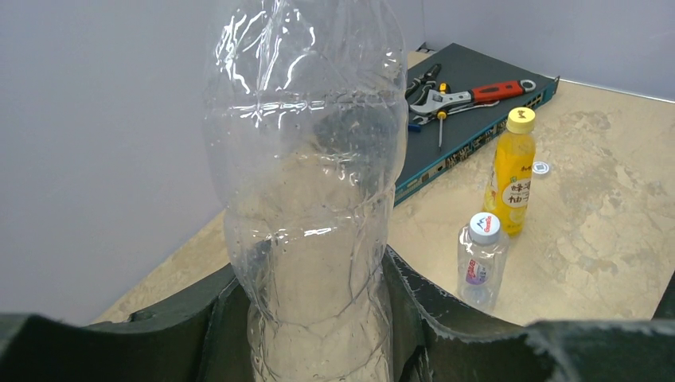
Query: If you pan a magnifier downward starting at the photo's top edge, which of the orange-yellow bottle seen at (x=507, y=190) or the crinkled bottle seen at (x=306, y=121) does it pass over first?
Result: The crinkled bottle.
Query: Tapping the orange-yellow bottle seen at (x=507, y=190) on its right side as the camera sees it: will that move the orange-yellow bottle seen at (x=507, y=190) away from the crinkled bottle seen at (x=306, y=121)?
Result: No.
Query: To put a marker next to the orange-yellow bottle seen at (x=507, y=190) on the side nearest the crinkled bottle seen at (x=306, y=121), should it go on the right or left of the orange-yellow bottle seen at (x=507, y=190) in the photo?
Result: Left.
Query: With +z pointing forward from the camera, does the white cap seen at (x=484, y=224) have the greater z coordinate compared with the crinkled bottle seen at (x=306, y=121)?
Result: Yes.
Query: Where would you grab the white cap seen at (x=484, y=224), its left or right side, to pull it in toward the middle of the image?
Result: Left.
